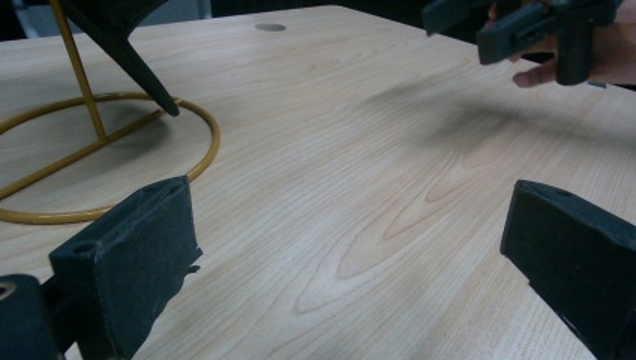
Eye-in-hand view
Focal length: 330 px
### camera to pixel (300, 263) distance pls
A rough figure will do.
17 cm

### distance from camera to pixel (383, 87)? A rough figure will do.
37 cm

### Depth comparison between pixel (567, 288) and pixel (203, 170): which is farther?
Pixel (203, 170)

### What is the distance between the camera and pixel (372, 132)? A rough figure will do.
28 cm

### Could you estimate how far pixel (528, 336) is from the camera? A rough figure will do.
15 cm

